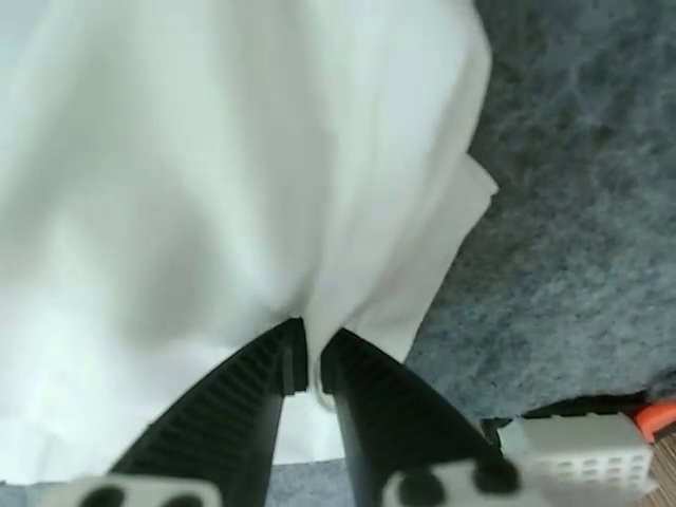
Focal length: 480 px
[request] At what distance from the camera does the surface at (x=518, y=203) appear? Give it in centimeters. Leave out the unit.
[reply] 10.8
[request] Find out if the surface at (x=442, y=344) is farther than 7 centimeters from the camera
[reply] Yes.
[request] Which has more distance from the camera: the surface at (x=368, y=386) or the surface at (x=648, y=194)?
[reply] surface at (x=368, y=386)
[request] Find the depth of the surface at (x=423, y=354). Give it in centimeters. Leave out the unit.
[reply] 14.0
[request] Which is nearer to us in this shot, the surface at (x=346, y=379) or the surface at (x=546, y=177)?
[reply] surface at (x=546, y=177)
